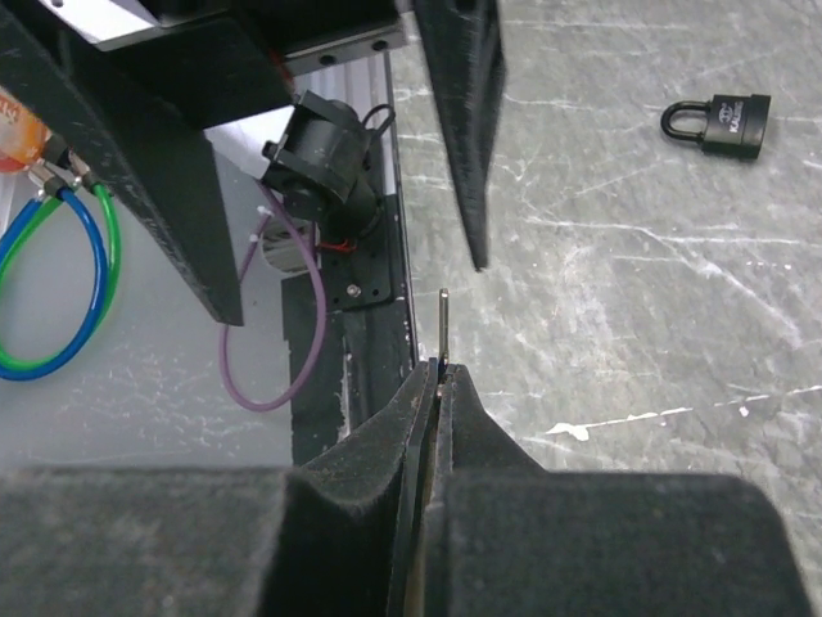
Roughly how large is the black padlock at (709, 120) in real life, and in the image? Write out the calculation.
True size ≈ 8.8 cm
Edges: (663, 114), (764, 128)
Apparent size = sqrt((764 - 663)^2 + (128 - 114)^2) = 102 px
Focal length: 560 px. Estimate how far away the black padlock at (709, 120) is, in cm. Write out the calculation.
Depth = focal length * true size / apparent size = 560 * 8.8 / 102 = 48.3 cm
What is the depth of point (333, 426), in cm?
49.5
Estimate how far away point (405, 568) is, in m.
0.061
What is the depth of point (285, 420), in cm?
50.9
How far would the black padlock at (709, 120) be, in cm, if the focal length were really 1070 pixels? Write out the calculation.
Depth = focal length * true size / apparent size = 1070 * 8.8 / 102 = 92.3 cm
